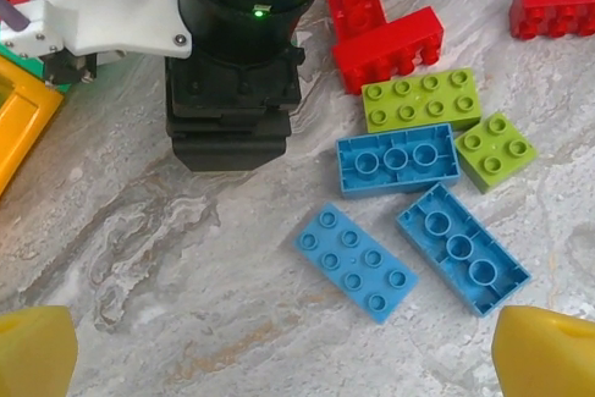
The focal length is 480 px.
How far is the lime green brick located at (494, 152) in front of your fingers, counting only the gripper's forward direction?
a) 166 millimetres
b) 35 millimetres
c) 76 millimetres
a
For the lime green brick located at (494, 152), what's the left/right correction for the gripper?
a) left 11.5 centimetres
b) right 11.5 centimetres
b
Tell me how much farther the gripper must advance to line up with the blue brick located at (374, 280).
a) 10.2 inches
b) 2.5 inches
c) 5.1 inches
c
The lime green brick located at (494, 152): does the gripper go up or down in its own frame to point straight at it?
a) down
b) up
a
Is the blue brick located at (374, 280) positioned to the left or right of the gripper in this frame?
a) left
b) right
b
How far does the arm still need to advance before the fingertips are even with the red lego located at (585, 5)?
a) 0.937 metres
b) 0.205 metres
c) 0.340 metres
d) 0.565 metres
b
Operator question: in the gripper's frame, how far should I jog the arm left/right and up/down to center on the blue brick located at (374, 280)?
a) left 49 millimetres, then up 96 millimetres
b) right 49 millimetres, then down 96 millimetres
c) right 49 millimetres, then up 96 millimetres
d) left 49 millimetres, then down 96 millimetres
b
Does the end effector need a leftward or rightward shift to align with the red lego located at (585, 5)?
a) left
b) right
b
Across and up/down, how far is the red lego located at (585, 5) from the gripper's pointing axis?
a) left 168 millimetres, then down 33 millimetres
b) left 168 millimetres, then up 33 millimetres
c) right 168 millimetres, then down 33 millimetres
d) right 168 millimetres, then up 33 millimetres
d
